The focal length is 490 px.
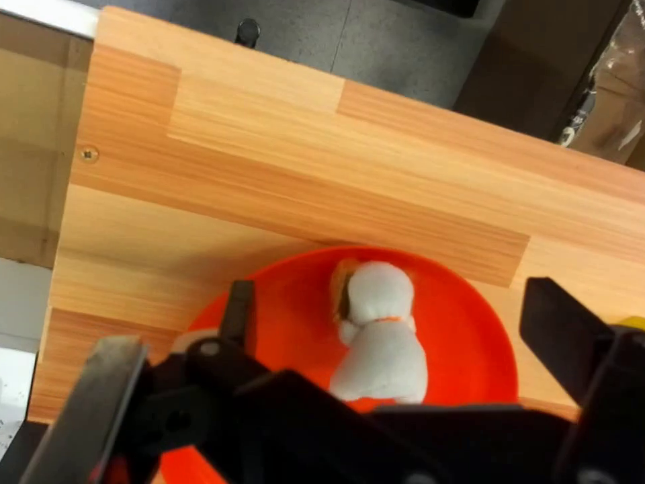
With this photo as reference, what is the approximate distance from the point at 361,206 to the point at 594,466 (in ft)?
0.571

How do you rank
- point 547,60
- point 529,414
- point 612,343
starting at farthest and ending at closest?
point 547,60, point 612,343, point 529,414

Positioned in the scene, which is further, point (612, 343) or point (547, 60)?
point (547, 60)

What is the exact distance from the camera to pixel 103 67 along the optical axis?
0.669 ft

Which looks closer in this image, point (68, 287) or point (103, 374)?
point (103, 374)

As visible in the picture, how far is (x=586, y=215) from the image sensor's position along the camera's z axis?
260 mm

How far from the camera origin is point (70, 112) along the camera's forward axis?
0.937 feet

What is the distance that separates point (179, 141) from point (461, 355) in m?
0.181

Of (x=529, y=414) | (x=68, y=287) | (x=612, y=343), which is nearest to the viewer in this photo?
(x=529, y=414)

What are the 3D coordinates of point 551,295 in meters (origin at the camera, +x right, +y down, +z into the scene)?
(0.067, 0.016, 0.147)

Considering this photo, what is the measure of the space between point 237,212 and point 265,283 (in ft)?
0.118

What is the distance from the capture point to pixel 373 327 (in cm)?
21.0

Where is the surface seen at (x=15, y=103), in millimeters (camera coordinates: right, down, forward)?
(-177, -80, 280)

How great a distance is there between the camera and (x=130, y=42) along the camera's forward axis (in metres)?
0.203

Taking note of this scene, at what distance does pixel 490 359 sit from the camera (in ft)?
0.857

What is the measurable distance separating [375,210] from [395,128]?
40 millimetres

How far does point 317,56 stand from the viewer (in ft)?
2.569

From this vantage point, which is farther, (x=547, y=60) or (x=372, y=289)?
(x=547, y=60)

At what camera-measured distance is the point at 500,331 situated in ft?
0.805

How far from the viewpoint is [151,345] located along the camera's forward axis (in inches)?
9.48

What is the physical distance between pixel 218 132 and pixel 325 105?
0.162 feet

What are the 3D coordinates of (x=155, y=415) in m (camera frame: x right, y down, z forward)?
(-0.037, 0.039, 0.109)

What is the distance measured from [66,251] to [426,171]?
17.1cm
